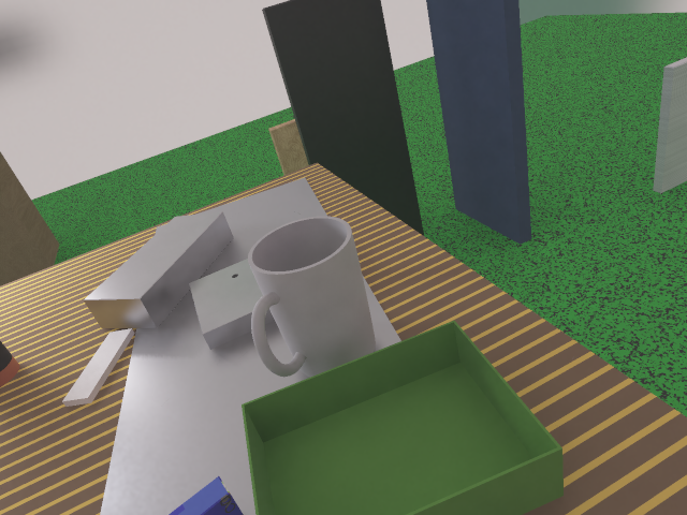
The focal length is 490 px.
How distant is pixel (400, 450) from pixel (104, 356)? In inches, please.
13.5
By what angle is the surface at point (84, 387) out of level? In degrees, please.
0
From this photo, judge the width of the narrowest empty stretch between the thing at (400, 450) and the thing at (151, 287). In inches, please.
9.2
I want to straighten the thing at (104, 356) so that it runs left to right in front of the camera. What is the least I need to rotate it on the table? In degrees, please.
87
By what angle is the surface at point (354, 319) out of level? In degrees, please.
87
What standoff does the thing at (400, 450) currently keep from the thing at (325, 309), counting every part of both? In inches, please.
0.9
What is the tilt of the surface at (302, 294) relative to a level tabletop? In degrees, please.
88
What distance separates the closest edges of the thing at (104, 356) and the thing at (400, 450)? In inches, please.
7.9
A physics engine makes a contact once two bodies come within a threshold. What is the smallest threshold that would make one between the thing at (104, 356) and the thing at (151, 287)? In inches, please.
0.2
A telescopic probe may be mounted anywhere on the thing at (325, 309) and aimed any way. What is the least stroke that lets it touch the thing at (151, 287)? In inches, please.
7.3
